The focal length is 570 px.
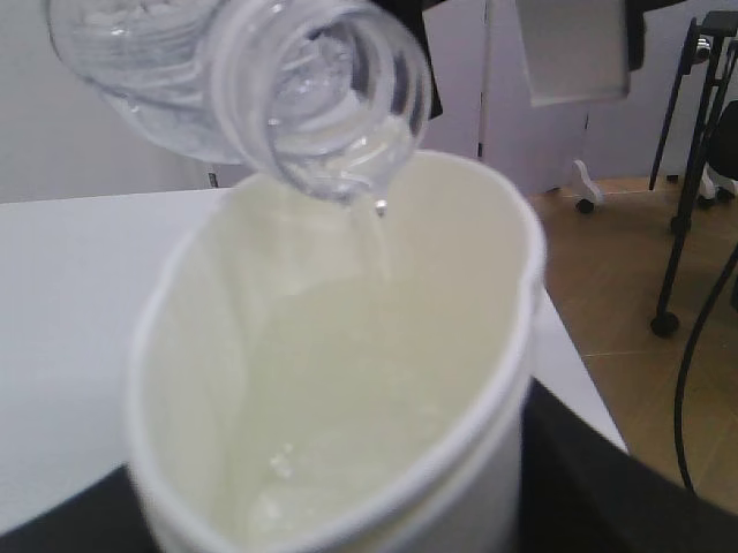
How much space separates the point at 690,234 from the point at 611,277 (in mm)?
357

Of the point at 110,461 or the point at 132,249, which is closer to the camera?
the point at 110,461

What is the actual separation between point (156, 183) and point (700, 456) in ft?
3.928

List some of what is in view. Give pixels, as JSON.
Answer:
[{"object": "paper cup", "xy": [346, 391]}, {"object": "Nongfu Spring water bottle", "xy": [288, 92]}]

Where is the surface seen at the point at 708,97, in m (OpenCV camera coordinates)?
(0.726, -0.344, 1.225)

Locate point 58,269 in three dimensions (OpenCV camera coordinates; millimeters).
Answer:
(-232, 8, 427)

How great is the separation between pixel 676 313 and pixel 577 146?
0.638m

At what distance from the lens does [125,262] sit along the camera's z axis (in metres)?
0.430

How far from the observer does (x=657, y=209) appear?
72.02 inches

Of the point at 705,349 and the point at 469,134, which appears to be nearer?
the point at 705,349

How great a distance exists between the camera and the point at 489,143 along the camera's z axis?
170.7 cm

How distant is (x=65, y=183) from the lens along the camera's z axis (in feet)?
2.906

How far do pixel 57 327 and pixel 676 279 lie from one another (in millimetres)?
1531

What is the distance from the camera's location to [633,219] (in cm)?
178.2

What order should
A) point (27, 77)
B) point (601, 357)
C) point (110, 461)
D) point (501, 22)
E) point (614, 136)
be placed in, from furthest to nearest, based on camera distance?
point (614, 136) → point (501, 22) → point (601, 357) → point (27, 77) → point (110, 461)

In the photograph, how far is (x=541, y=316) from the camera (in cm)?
35.3

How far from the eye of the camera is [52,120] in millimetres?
844

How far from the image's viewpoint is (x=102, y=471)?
271mm
